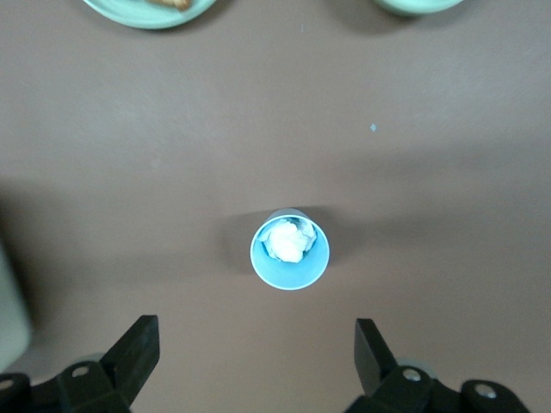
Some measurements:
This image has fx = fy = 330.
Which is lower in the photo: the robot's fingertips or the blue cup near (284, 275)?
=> the robot's fingertips
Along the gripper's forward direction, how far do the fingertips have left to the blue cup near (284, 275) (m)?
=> 0.194 meters
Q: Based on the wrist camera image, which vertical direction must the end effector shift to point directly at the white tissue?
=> up
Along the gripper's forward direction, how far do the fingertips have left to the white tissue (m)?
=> 0.201 meters
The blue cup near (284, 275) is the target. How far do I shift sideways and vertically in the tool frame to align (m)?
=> right by 0.017 meters; down by 0.025 meters
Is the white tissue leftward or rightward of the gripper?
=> right
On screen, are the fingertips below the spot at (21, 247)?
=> yes
